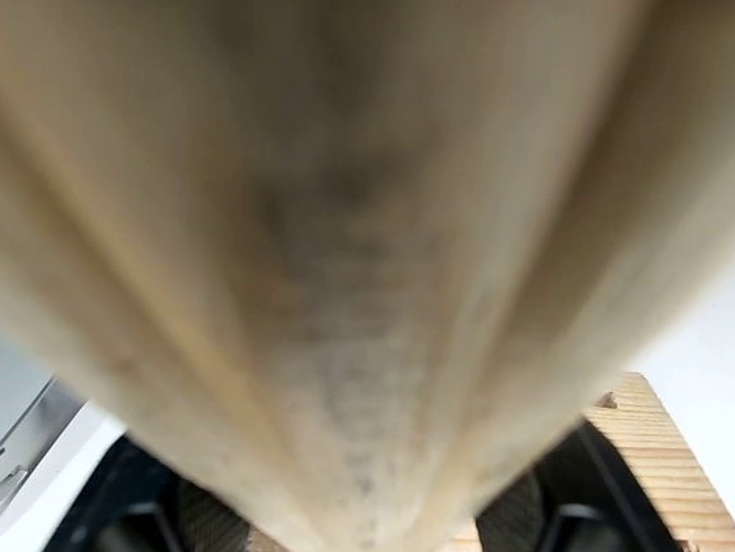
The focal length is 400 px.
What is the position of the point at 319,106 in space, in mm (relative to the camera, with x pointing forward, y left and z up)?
(49, 6, 20)

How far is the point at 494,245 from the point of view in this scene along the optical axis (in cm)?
4.9

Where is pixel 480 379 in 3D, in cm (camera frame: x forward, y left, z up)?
(5.2, -1.5, -1.4)

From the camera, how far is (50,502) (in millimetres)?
181

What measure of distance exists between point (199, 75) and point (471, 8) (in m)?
0.033

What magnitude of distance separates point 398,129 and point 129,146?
0.035 m

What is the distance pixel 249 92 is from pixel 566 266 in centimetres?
4.5

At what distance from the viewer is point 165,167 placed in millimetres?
53

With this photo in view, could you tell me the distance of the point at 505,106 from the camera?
4.7cm

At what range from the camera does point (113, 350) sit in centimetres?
5.8

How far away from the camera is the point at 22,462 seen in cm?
18.6

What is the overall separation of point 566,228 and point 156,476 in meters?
0.061

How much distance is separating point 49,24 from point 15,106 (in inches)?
0.52

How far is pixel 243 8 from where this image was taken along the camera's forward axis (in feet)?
0.162

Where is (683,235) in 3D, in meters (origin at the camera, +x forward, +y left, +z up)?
(0.054, -0.043, 0.006)

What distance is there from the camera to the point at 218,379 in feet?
0.178

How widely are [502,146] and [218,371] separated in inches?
1.82

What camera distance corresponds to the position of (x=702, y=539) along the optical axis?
163 millimetres
